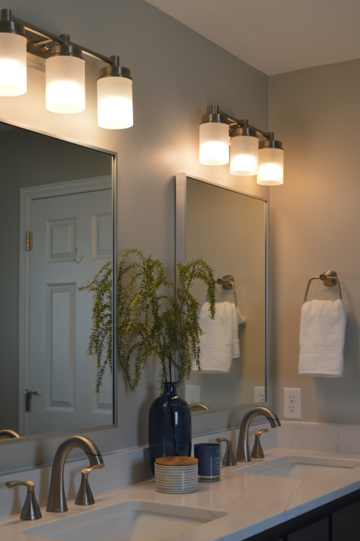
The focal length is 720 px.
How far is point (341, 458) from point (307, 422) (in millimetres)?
278

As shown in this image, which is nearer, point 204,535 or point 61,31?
point 204,535

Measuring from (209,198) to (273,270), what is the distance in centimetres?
55

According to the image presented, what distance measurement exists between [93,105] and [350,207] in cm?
119

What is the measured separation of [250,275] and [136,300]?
781mm

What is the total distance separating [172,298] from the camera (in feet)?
7.76

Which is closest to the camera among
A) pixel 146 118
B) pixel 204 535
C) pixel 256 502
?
pixel 204 535

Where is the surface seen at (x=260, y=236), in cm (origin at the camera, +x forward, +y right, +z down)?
(293, 33, -14)

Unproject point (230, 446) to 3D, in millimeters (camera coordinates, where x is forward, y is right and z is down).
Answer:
(2441, 171, 602)

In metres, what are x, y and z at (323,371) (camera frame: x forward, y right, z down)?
(2.69, 0.54, 0.38)

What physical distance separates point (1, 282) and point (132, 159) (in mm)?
682

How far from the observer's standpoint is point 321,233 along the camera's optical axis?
9.52ft

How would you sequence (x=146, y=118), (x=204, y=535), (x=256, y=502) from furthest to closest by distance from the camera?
(x=146, y=118), (x=256, y=502), (x=204, y=535)

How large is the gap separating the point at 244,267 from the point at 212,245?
240 mm

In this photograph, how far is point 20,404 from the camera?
5.89 feet

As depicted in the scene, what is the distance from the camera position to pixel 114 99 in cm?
204

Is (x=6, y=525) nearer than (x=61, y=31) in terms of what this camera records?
Yes

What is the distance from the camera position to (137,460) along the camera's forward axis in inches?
84.6

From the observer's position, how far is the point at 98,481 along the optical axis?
2.00 m

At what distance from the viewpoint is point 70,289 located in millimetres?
1967

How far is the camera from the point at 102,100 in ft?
6.71

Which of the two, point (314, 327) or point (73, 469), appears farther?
point (314, 327)

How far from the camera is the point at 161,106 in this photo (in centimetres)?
243
